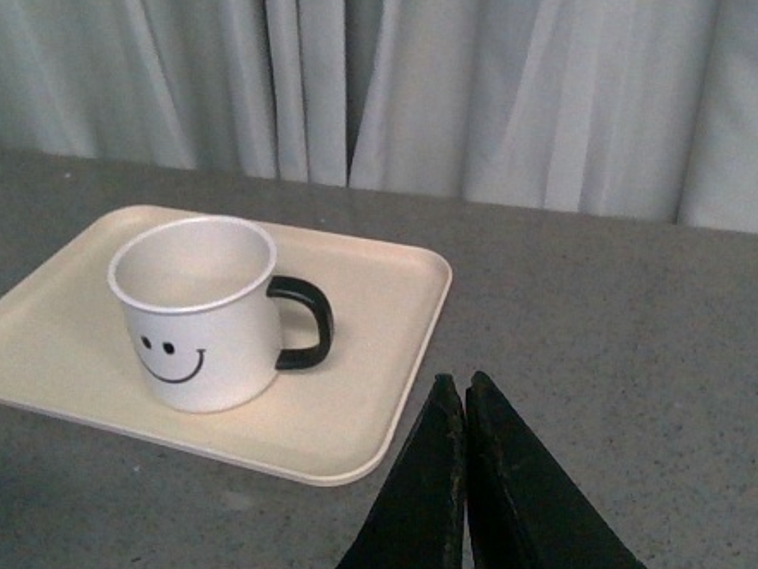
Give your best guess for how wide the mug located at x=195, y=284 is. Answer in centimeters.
About 9.5 centimeters.
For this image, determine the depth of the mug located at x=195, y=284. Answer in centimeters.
Close to 44.3 centimeters.
